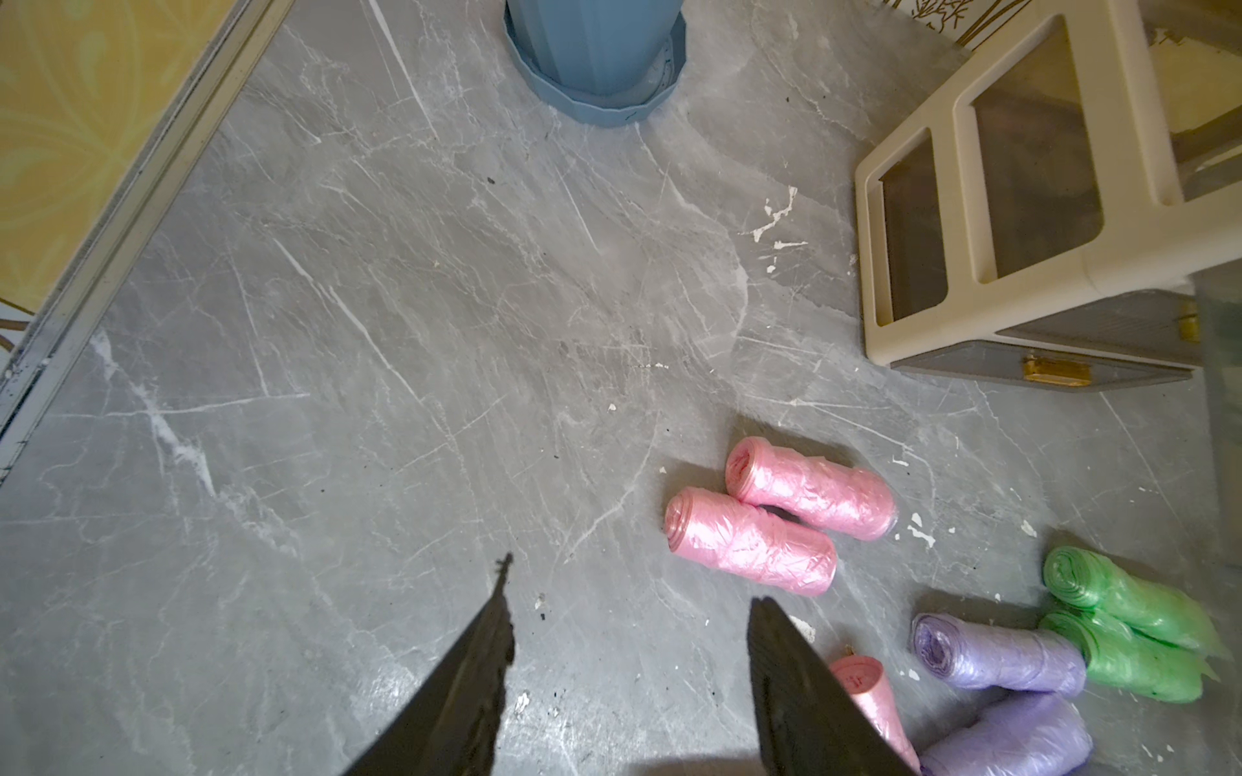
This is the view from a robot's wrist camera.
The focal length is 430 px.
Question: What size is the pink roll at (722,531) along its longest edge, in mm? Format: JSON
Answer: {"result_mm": 104}

